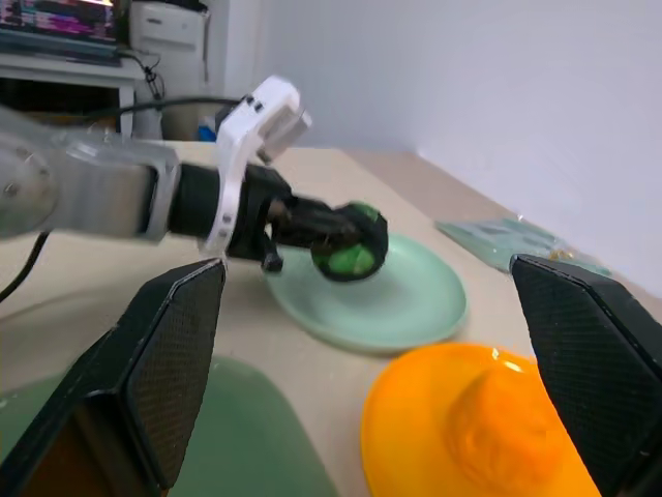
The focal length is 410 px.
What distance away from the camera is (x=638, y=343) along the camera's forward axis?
61 mm

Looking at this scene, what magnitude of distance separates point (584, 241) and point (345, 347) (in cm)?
43.5

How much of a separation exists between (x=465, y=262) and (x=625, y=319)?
440 mm

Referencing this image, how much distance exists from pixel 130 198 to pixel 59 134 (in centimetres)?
4.7

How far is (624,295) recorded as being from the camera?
0.230ft

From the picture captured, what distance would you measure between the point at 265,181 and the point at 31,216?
0.13 m

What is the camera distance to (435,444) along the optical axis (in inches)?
10.22

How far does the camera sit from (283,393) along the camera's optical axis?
276 mm

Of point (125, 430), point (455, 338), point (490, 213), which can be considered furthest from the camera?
point (490, 213)

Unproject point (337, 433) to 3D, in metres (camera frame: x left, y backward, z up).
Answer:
(-0.007, -0.258, -0.118)

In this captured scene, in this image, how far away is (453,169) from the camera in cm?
75.3

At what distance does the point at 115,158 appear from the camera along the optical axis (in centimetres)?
21.7

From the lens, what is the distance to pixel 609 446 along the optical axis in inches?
2.62

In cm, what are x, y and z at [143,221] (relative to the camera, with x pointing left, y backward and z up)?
(10.8, -23.9, 1.6)

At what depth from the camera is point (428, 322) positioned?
363 millimetres

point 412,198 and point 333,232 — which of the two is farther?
point 412,198

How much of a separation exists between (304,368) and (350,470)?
0.08 metres

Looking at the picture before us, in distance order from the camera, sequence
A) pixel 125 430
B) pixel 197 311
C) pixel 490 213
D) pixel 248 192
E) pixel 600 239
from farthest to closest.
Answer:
pixel 490 213 > pixel 600 239 > pixel 248 192 > pixel 197 311 > pixel 125 430

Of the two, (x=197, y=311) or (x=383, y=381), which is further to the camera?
(x=383, y=381)

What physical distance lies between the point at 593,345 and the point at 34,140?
0.23 meters

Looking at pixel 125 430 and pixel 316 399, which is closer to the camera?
pixel 125 430

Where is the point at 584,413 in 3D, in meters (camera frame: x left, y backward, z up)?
(-0.046, -0.073, -0.030)

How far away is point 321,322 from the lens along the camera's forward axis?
0.34 meters
